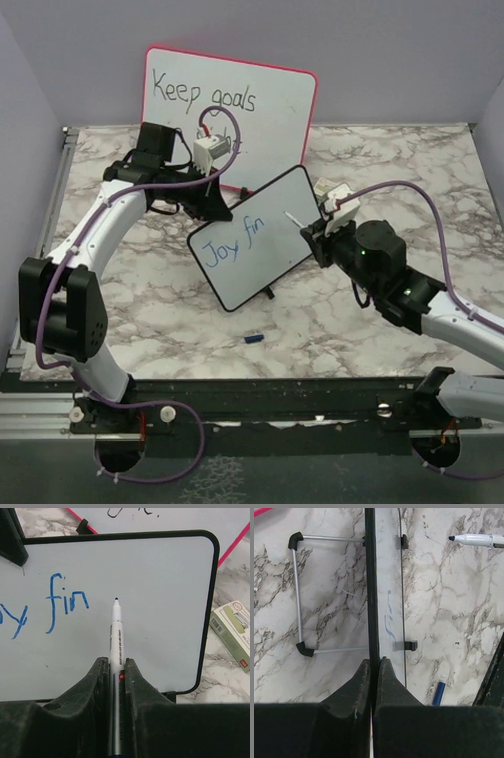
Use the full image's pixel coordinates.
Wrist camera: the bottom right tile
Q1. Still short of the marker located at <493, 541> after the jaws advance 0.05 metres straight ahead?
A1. Yes.

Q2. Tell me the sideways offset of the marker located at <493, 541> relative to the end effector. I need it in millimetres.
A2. right: 88

